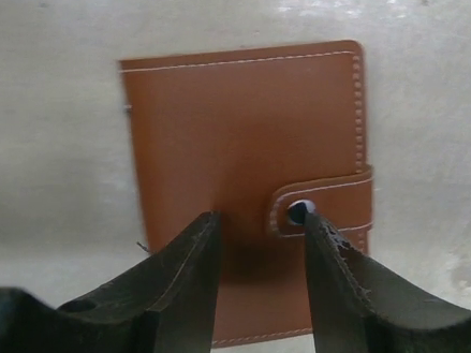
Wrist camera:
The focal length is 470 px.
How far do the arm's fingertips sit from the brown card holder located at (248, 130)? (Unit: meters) Roughly 0.038 m.
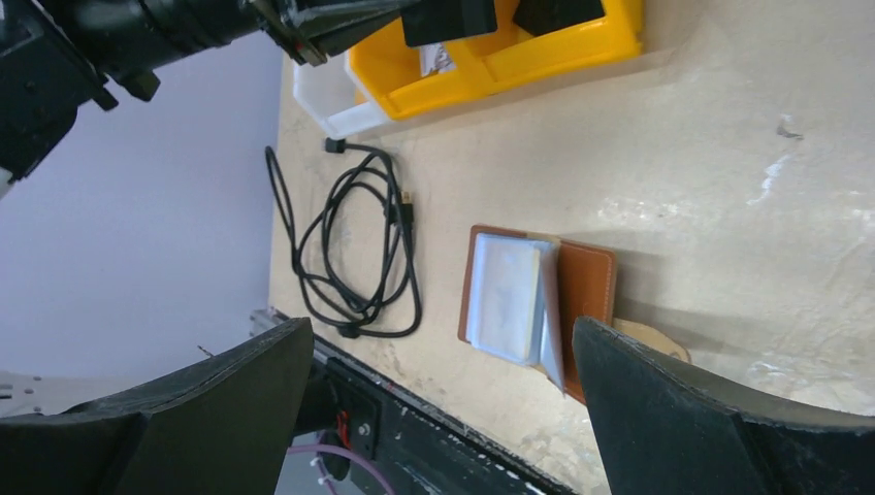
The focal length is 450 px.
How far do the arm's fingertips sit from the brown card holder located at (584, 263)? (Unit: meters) Roughly 0.174 m.
